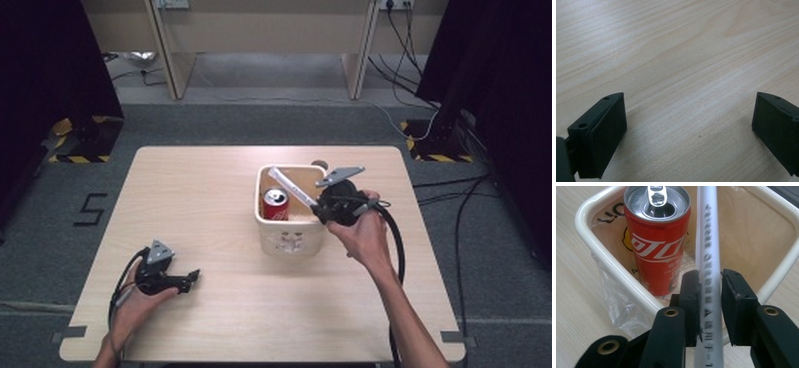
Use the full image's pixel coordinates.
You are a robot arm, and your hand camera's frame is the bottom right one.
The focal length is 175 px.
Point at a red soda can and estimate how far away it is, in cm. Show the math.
Location: (657, 243)
Edges: (630, 237), (685, 237)
Size in the image = 685 - 630 = 55 px
True size ≈ 4.9 cm
Distance from the camera = focal length × true size / size in the image = 175 × 4.9 / 55 = 15.6 cm
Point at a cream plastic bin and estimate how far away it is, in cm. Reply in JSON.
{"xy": [592, 205], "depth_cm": 14.4}
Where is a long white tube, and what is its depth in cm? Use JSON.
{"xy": [709, 247], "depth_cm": 11.0}
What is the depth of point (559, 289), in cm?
25.4
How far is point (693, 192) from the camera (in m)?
0.225
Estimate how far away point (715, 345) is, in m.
0.086
